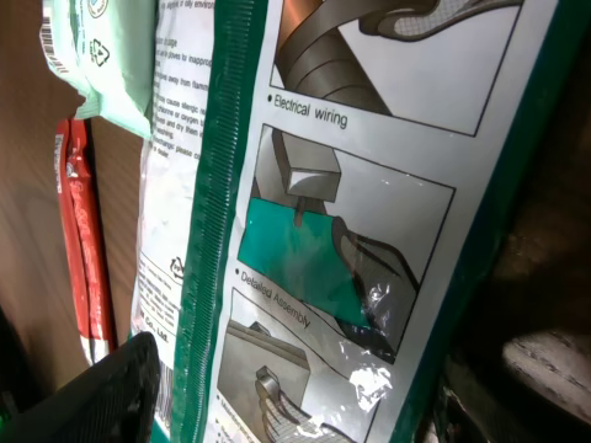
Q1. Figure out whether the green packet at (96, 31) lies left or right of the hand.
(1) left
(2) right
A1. (1) left

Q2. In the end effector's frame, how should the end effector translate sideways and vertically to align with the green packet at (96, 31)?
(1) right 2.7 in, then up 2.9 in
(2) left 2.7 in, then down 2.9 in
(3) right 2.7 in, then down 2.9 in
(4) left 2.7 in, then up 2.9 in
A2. (4) left 2.7 in, then up 2.9 in

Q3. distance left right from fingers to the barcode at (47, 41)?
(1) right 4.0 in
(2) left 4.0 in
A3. (2) left 4.0 in

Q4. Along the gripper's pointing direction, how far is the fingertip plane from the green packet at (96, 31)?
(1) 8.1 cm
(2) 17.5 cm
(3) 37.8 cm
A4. (1) 8.1 cm

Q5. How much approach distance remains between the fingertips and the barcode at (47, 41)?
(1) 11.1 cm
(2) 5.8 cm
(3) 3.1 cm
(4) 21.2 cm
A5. (1) 11.1 cm

